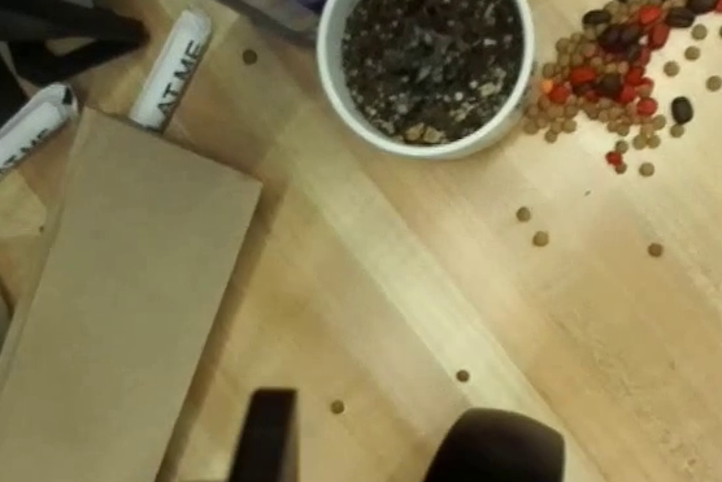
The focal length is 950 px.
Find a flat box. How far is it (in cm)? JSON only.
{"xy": [112, 309], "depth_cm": 41.7}
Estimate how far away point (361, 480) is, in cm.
43.1
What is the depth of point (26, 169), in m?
0.450
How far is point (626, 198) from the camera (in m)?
0.393
